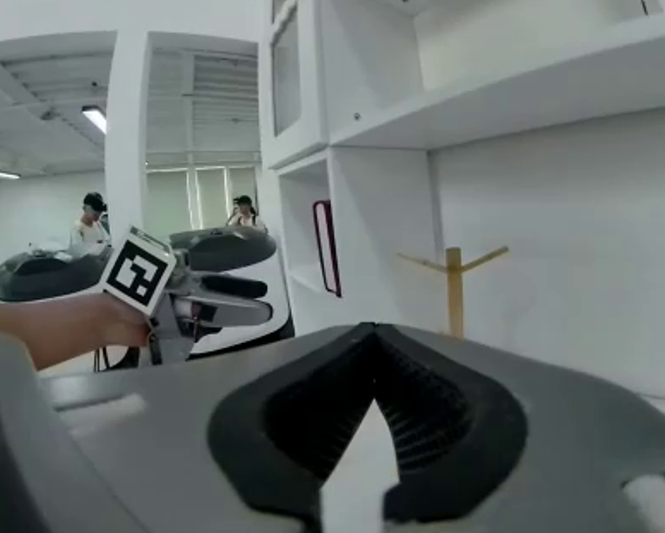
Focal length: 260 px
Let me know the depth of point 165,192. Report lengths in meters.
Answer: ~4.394m
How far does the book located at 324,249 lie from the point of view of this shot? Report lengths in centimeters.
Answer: ~43.9cm
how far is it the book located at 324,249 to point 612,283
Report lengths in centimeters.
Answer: ~45.9cm
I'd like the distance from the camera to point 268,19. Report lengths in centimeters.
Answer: ~46.8cm
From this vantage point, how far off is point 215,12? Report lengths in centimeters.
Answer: ~119.9cm
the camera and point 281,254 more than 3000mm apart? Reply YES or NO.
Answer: NO
